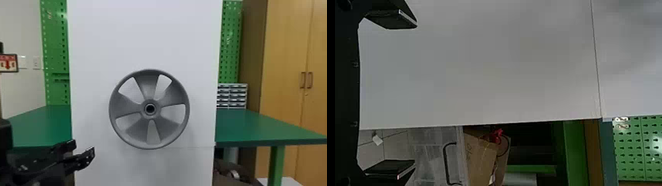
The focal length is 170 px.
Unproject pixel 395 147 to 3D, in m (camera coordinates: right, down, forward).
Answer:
(-0.473, 0.240, 0.751)

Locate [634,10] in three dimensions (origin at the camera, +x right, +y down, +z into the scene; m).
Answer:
(0.291, -0.180, 0.354)

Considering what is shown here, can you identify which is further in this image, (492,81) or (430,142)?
(430,142)

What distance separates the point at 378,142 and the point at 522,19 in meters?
0.70

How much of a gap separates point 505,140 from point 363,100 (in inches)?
25.09

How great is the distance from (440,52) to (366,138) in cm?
47.2

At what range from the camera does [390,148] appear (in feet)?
2.39

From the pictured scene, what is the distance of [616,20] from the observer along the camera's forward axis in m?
0.36

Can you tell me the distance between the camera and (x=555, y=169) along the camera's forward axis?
1042mm

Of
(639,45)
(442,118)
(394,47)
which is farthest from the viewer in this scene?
(394,47)

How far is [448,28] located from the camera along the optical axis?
457mm

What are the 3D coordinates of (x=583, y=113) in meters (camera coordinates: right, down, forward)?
(0.194, 0.043, 0.381)

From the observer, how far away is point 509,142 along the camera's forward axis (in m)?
0.89

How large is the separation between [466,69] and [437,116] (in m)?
0.16

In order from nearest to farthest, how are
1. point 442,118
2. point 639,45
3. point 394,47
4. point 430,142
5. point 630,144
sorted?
point 639,45, point 442,118, point 394,47, point 430,142, point 630,144

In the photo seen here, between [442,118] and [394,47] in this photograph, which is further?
[394,47]

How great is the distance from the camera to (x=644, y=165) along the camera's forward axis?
3.679 feet

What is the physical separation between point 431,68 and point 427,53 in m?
0.04

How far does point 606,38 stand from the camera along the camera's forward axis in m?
0.37

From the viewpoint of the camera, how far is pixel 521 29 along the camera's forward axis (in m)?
0.41

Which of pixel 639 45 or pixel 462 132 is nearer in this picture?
pixel 639 45

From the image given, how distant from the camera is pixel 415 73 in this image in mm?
480

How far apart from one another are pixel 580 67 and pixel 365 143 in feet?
2.54
